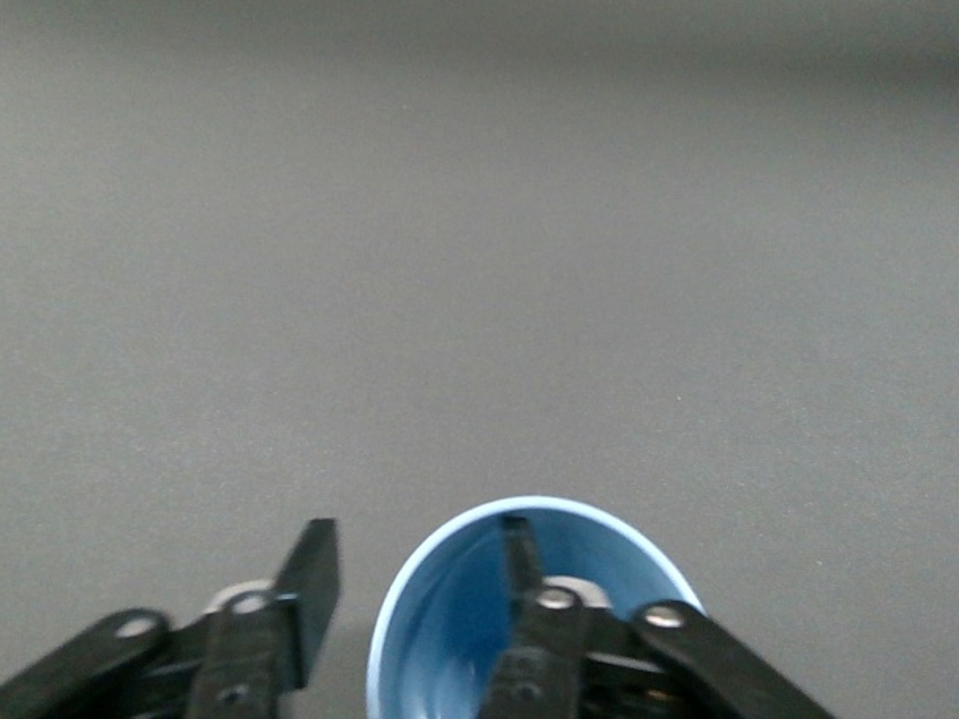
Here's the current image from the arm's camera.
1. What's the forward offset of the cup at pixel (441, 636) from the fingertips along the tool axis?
The cup at pixel (441, 636): 0.8 inches.
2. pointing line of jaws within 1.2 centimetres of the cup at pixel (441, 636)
no
